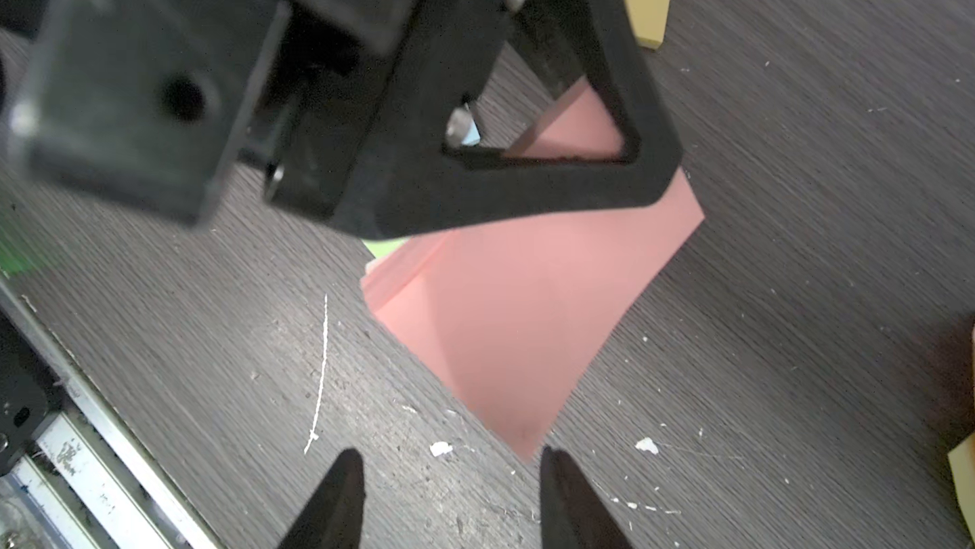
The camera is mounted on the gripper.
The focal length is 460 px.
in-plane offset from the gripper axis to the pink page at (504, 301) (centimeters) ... right: 0.9 / up: 2.8
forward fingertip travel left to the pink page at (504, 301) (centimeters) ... 1.7
